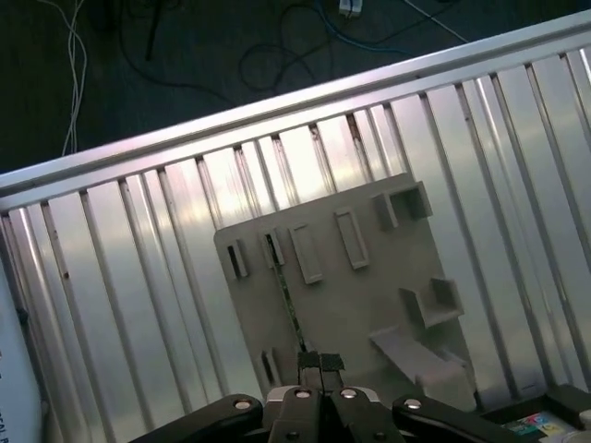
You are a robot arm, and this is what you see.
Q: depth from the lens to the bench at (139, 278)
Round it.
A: Roughly 36 cm from the viewpoint.
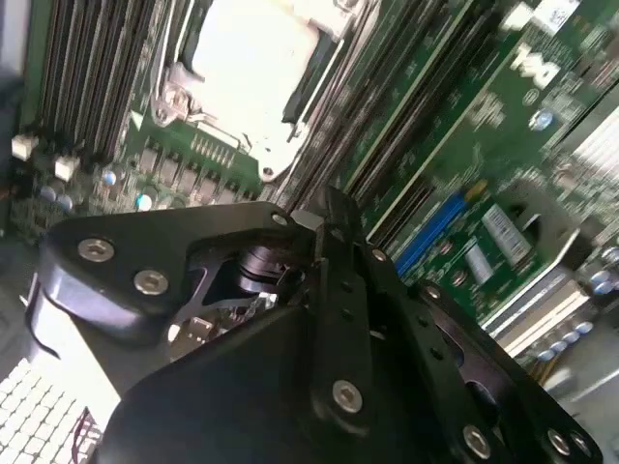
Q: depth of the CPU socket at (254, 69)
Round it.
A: Roughly 16 cm from the viewpoint.
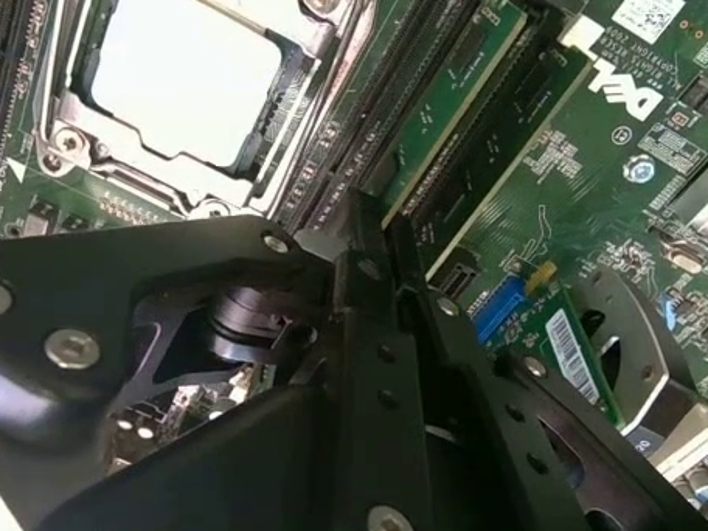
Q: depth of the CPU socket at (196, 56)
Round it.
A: Roughly 16 cm from the viewpoint.
